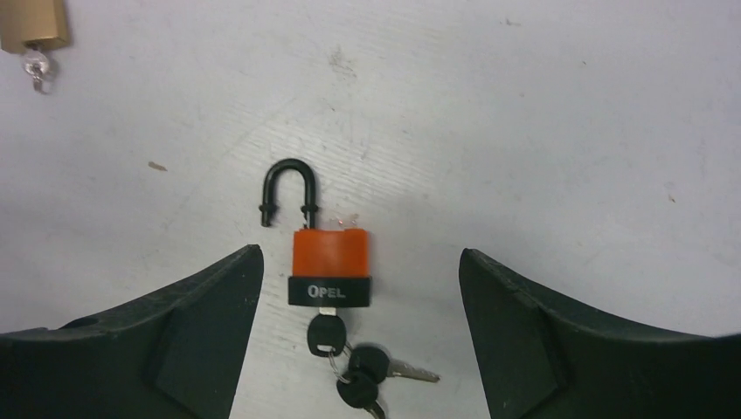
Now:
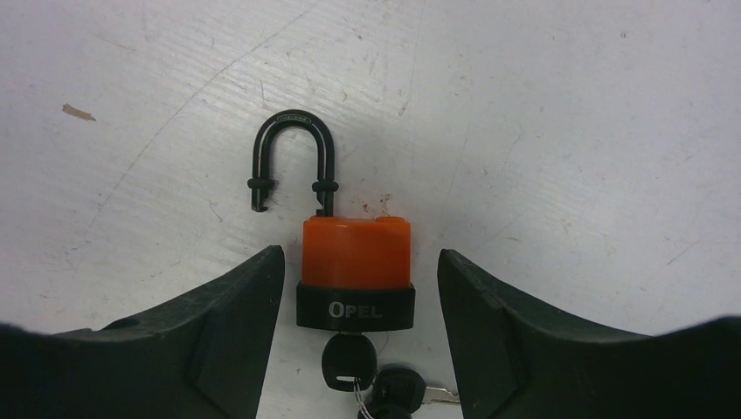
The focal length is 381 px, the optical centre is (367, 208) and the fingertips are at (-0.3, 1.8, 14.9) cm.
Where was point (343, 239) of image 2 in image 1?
[319, 243]
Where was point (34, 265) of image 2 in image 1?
[123, 266]
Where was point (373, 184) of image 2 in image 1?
[345, 207]
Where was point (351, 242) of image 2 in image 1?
[325, 245]
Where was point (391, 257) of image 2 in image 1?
[352, 255]
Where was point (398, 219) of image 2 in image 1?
[359, 230]
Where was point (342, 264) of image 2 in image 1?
[318, 260]
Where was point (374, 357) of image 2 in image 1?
[344, 329]
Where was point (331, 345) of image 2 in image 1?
[314, 321]
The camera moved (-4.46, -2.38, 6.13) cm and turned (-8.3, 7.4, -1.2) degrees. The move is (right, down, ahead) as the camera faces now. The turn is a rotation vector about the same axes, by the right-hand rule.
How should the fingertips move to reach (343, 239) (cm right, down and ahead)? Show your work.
Same point in image 1: (319, 243)
Lens distortion: small
With the camera's turn undone = (319, 243) rotated by (8.3, -7.4, 1.2) degrees = (268, 186)
Disparity in x = 268 − 343 = -75 px
Pixels from centre = 268 − 367 = -99 px
Depth = (focal length × move right − pixels from centre × move ahead) / disparity = (381 × (-4.46) − (-99) × 6.13) / (-75) = (-1699.26 − (-606.87)) / (-75) = -1092.39 / (-75) = 14.6 cm
Right of the camera = (x − centre x) × depth / focal length = (343 − 367) × 14.6 / 381 = -0.9 cm
Down from the camera = (y − centre y) × depth / focal length = (239 − 208) × 14.6 / 381 = 1.2 cm
Offset = (right, down, depth) − fingertips = (-0.9, 1.2, 14.6) − (-0.3, 1.8, 14.9) = (-0.6, -0.6, -0.3) cm
Would the fingertips close on that exact spot? yes
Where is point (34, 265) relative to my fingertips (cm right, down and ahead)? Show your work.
Same point in image 1: (123, 266)
Lens distortion: small
With the camera's turn undone = (123, 266) rotated by (8.3, -7.4, 1.2) degrees = (50, 207)
Disparity in y = 207 − 265 = -58 px
Pixels from centre = 207 − 208 = -1 px
Depth = (focal length × move down − pixels from centre × move ahead) / disparity = (381 × (-2.38) − (-1) × 6.13) / (-58) = (-906.78 − (-6.13)) / (-58) = -900.65 / (-58) = 15.5 cm
Right of the camera ≈ -13.8 cm
Down from the camera ≈ 2.4 cm
Offset = (right, down, depth) − fingertips = (-13.8, 2.4, 15.5) − (-0.3, 1.8, 14.9) = (-13.5, 0.6, 0.6) cm
Would the fingertips close on that exact spot? no
